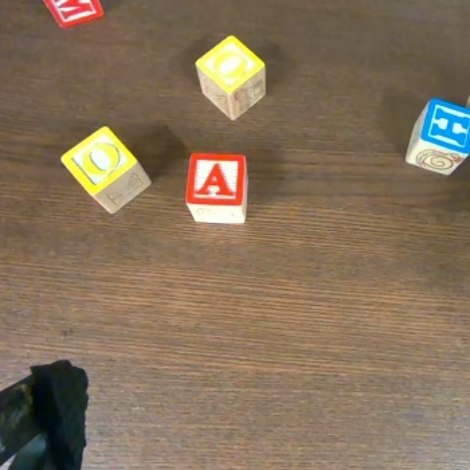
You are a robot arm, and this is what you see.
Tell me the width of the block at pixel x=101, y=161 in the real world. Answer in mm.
40
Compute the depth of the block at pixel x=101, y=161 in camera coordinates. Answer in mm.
235
